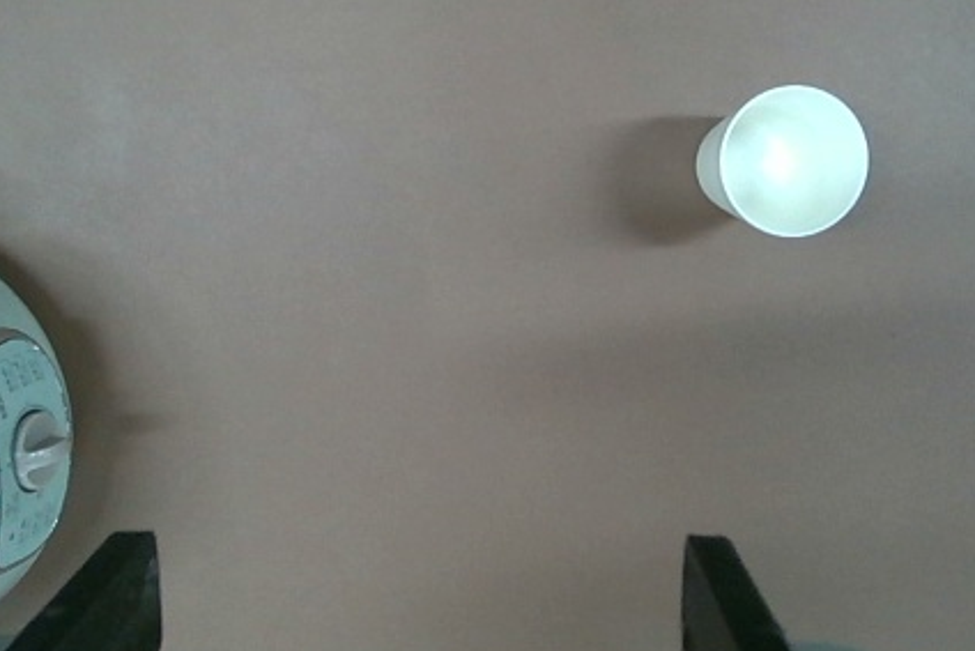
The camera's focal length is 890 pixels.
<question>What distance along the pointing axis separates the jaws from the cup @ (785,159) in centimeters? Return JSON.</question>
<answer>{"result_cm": 36.3}</answer>
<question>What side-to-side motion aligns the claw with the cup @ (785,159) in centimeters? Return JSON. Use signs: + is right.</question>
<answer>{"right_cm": 18.9}</answer>
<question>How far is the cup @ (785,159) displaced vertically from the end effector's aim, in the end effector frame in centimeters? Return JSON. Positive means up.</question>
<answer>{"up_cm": 8.2}</answer>
